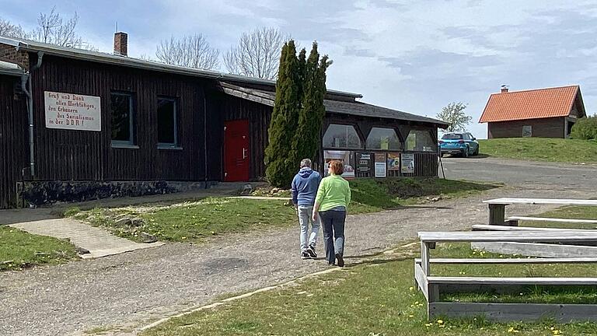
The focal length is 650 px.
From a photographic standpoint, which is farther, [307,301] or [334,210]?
[334,210]

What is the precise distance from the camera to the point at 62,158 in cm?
1891

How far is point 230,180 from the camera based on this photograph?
2345cm

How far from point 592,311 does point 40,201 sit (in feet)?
51.9

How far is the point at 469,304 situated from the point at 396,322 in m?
0.76

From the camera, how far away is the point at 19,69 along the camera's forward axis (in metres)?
17.7

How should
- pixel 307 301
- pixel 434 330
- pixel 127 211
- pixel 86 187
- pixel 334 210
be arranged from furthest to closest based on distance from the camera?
pixel 86 187 → pixel 127 211 → pixel 334 210 → pixel 307 301 → pixel 434 330

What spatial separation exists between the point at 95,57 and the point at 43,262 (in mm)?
9651

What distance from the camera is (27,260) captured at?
11172mm

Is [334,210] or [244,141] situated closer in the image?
[334,210]

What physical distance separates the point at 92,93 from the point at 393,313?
49.9 ft

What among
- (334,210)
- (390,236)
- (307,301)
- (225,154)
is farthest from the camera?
(225,154)

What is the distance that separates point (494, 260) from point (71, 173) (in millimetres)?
14963

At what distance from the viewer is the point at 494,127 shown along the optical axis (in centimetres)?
6034

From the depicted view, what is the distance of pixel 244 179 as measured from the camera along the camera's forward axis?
75.2 feet

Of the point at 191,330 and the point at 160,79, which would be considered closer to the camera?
the point at 191,330

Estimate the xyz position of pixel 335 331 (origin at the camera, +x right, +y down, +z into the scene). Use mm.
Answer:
(358, 1587, 6316)

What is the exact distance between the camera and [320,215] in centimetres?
1067

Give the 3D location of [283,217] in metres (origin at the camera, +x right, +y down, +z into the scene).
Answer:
(-0.39, 1.25, 16.55)

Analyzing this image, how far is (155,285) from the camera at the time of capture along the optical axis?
934cm

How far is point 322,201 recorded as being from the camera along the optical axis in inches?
416

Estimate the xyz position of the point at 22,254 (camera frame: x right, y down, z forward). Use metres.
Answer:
(-4.83, 1.52, 11.39)

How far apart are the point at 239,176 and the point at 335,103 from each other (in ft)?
17.4
